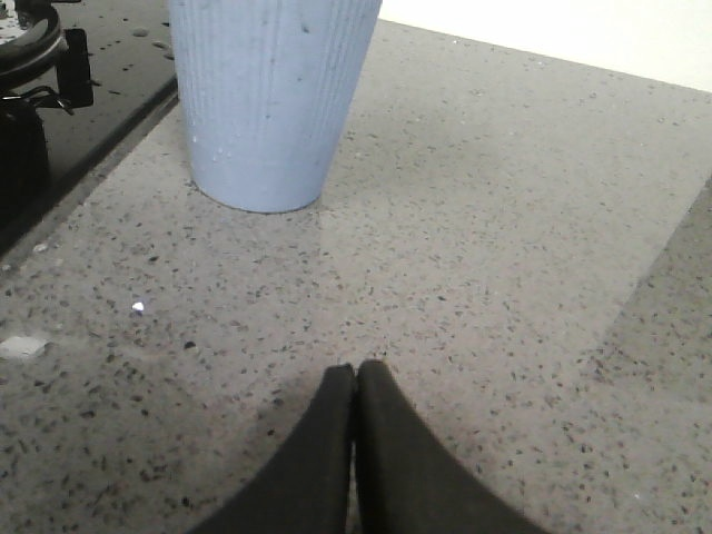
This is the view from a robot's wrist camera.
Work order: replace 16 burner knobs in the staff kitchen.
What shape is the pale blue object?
It is round and tapered, narrowing toward its base like a cup or bucket.
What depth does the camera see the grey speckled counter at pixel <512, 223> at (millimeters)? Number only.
251
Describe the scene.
A speckled grey stone-like surface fills most of the view, with a pale blue tapered object standing on it near the top. Part of a black appliance that looks like a stove is at the upper left. Dark gripper fingers reach in from the bottom edge.
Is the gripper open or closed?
Closed, or very nearly so.
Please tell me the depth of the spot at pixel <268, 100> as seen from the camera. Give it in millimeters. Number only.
183
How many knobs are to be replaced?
16 burner knobs
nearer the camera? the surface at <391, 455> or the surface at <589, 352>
surface at <391, 455>
